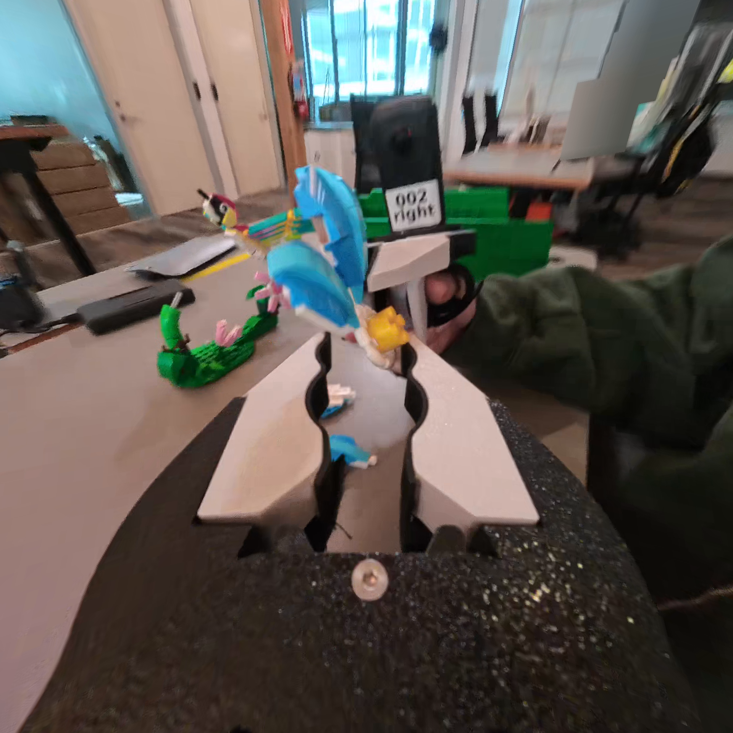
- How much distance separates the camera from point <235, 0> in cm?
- Around 356.8 cm.
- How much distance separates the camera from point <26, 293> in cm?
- Around 38.7 cm.
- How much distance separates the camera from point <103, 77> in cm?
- Around 280.5 cm.
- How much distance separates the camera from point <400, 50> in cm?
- Around 448.9 cm.
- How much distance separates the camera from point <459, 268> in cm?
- Around 19.4 cm.
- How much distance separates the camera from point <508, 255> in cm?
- Around 41.8 cm.
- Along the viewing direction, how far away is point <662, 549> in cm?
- Around 23.0 cm.
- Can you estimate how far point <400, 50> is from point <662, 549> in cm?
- Around 638.0 cm.
